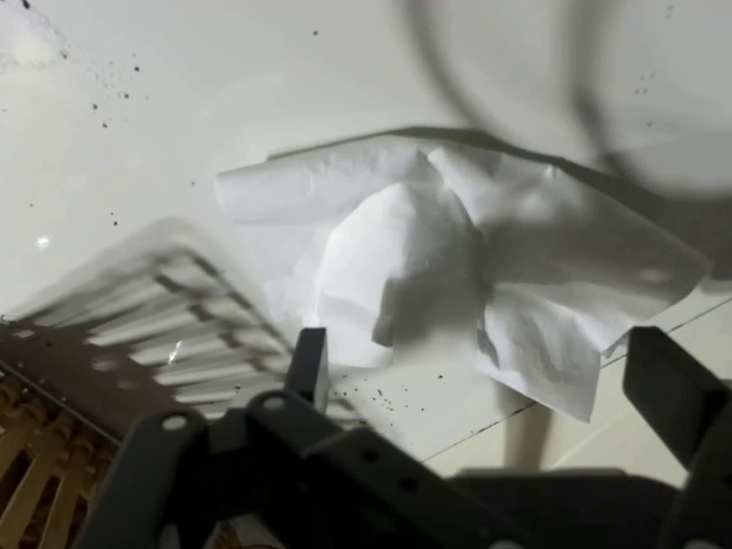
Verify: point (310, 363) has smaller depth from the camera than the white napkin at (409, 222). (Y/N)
Y
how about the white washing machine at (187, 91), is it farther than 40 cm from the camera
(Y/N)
N
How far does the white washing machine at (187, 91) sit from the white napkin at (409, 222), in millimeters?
about 81 mm
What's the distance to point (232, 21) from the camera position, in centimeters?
about 16.3 cm
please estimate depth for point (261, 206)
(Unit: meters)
about 0.196 m
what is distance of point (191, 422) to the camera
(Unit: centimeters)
about 10.7 cm
